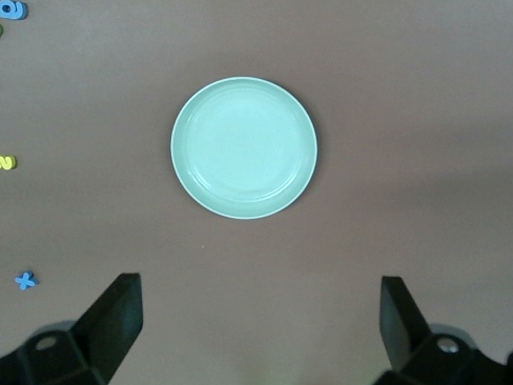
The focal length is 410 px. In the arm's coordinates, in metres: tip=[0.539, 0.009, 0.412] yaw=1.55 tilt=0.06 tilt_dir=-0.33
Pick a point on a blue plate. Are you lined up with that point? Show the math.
Blue plate: at (243, 145)
Where the gripper would land: (286, 130)
Error right in the image ≈ -0.060 m
Error up in the image ≈ -0.021 m
Image right, in the arm's axes = (cos(yaw), sin(yaw)) = (cos(1.55), sin(1.55)) = (0.021, 1.000)
Image up, in the arm's axes = (-sin(yaw), cos(yaw)) = (-1.000, 0.021)
Move = error right × image right + error up × image up = -0.060 × (0.021, 1.000) + (-0.021) × (-1.000, 0.021) = (0.020, -0.060) m
New position = tip + move = (0.539, 0.009) + (0.020, -0.060) = (0.559, -0.051) m
Length of the move = √(0.020² + (-0.060)²) = 0.063 m
Lined up (within 0.02 m)? 0.063 ≥ 0.02, so no
